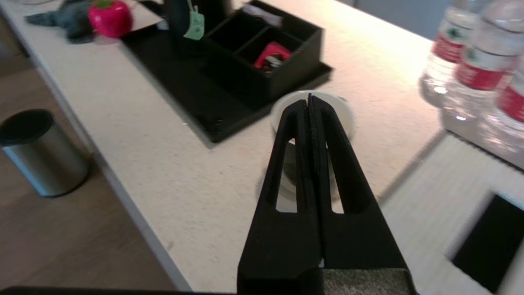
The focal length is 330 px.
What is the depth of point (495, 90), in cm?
43.8
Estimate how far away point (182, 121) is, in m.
0.49
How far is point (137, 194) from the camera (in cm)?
39.7
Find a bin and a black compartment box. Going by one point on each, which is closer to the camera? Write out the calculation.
Bin: at (40, 152), depth ≈ 128.8 cm
Black compartment box: at (280, 72), depth ≈ 47.5 cm
Compare the depths: 47.5 < 128.8
Answer: black compartment box
